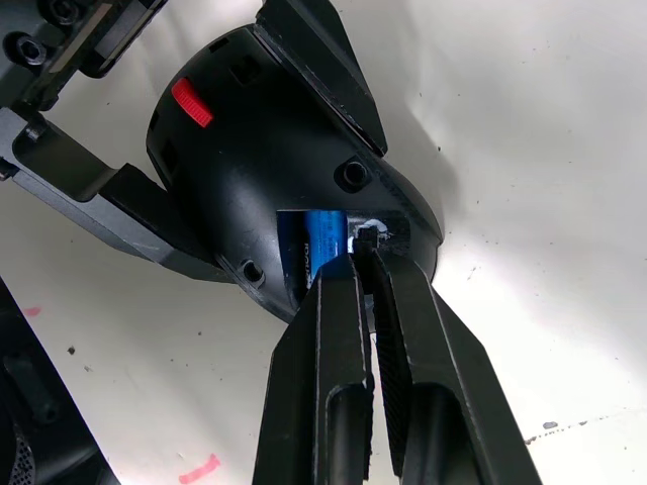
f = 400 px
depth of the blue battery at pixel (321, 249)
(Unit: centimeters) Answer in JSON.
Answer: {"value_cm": 11.6}
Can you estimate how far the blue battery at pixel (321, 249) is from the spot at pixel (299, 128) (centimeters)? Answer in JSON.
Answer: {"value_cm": 3.5}
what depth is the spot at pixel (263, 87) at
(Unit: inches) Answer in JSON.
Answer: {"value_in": 4.4}
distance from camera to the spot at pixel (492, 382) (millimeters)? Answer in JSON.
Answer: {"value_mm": 61}
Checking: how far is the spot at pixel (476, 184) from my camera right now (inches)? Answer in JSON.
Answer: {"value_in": 4.9}
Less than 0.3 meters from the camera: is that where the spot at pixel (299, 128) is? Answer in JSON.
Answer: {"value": true}
